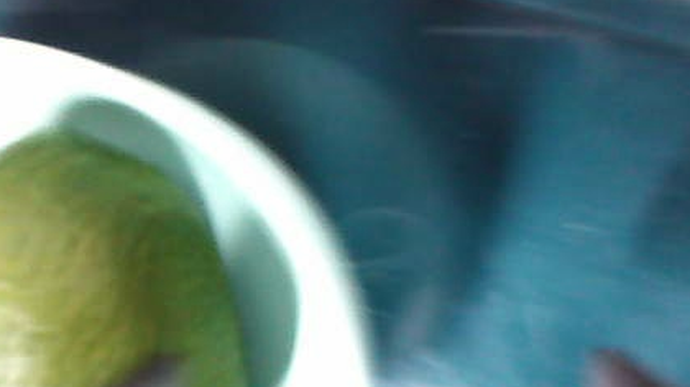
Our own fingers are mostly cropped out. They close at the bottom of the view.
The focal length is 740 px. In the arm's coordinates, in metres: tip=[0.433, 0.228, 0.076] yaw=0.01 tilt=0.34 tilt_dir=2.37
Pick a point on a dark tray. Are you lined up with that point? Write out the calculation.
Dark tray: at (562, 163)
Spot straight below the gripper: (435, 308)
Gap right in the image ≈ 0.025 m
Gap up in the image ≈ 0.034 m
Image right, in the arm's axes = (cos(yaw), sin(yaw)) = (cos(0.01), sin(0.01)) = (1.000, 0.010)
Image up, in the arm's axes = (-sin(yaw), cos(yaw)) = (-0.010, 1.000)
Move = gap right · image right + gap up · image up = 0.025 · (1.000, 0.010) + 0.034 · (-0.010, 1.000) = (0.025, 0.034) m
New position = tip + move = (0.433, 0.228) + (0.025, 0.034) = (0.458, 0.262) m
Distance to move = √(0.025² + 0.034²) = 0.042 m
Lined up (within 0.02 m)? 0.042 ≥ 0.02, so no
